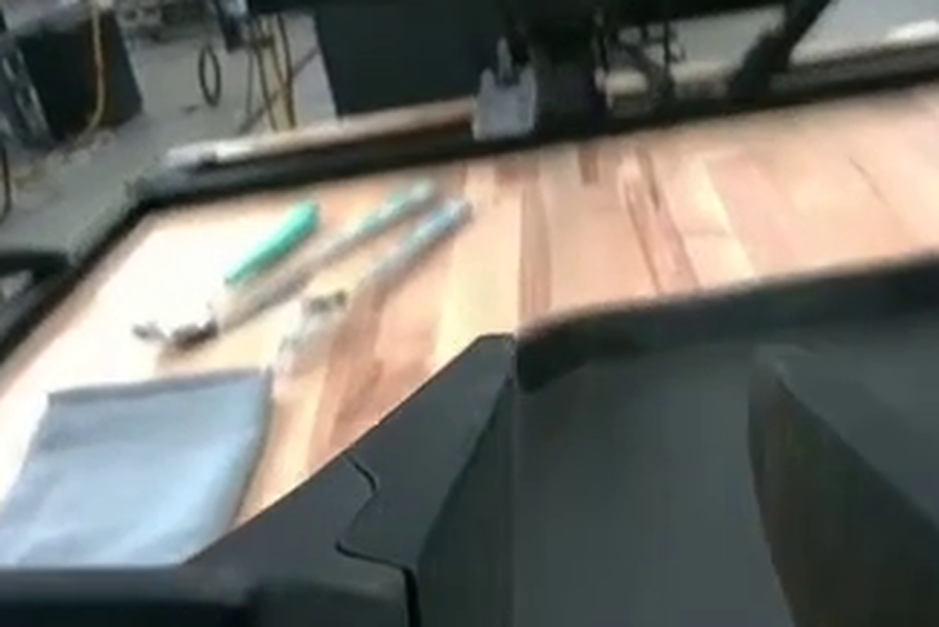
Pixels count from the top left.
How far forward must the end effector still travel before its fingertips come level with the tray at 920,365? (Unit: inches) A rough figure will do. Leave out the unit.
10
left shift needed to align gripper with the tray at 920,365?
no
